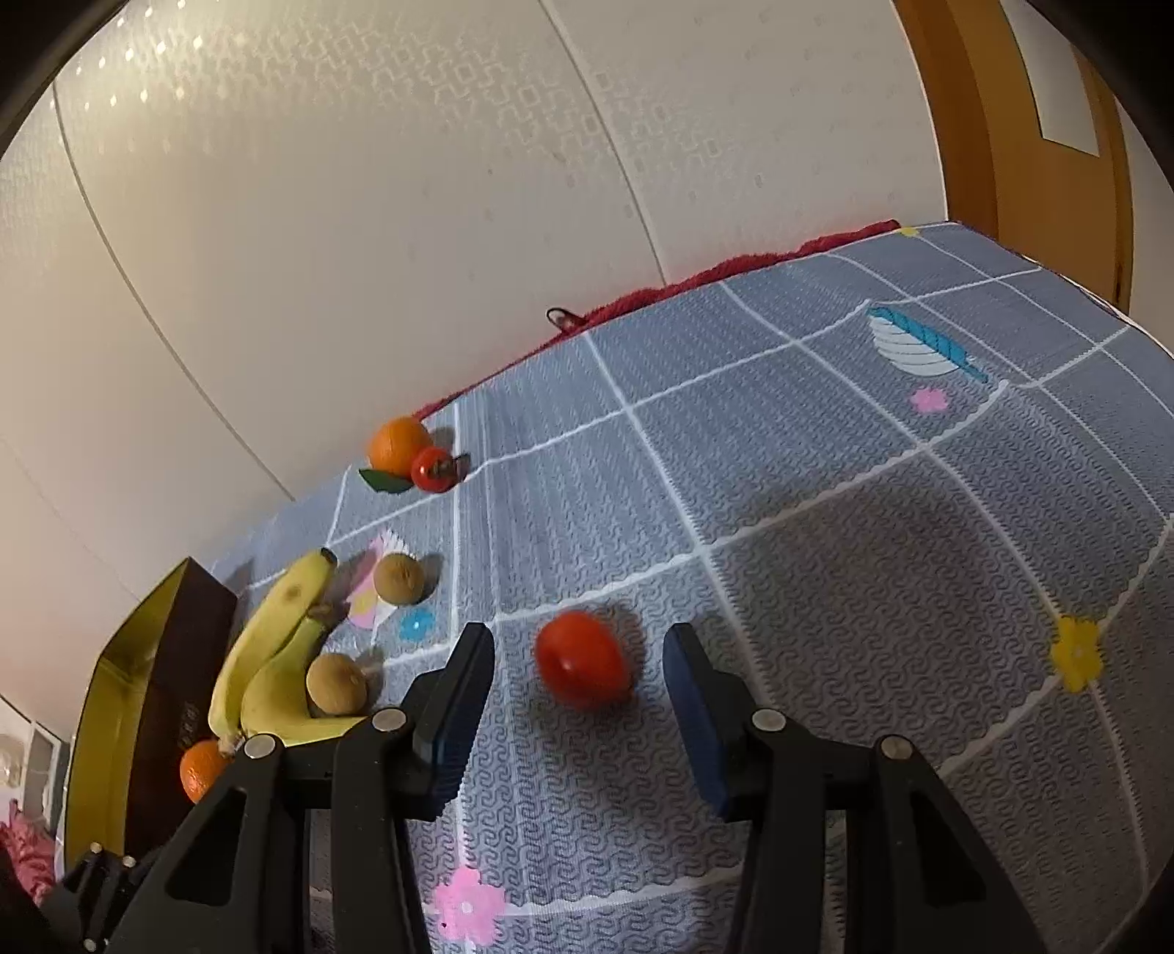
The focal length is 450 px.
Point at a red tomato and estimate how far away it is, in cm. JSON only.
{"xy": [580, 660], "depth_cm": 12.3}
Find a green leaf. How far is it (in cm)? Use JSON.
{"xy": [381, 481], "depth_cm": 26.2}
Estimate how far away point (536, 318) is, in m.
0.33
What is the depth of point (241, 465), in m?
0.35
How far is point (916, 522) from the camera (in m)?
0.13
